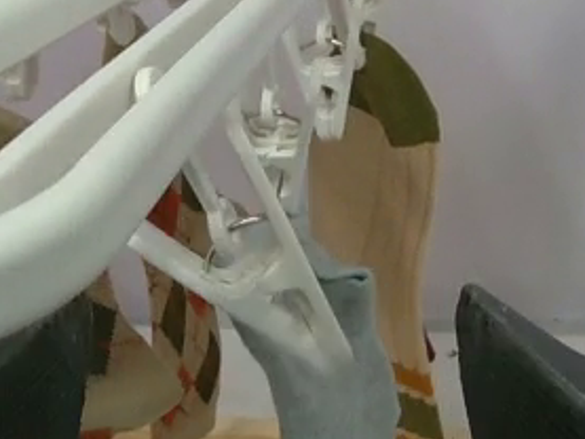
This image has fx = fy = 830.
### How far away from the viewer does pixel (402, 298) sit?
428mm

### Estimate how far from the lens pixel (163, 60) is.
165mm

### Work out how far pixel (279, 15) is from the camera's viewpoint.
201mm

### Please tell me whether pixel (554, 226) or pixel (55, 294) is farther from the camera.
pixel (554, 226)

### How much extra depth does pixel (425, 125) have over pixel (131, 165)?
231mm

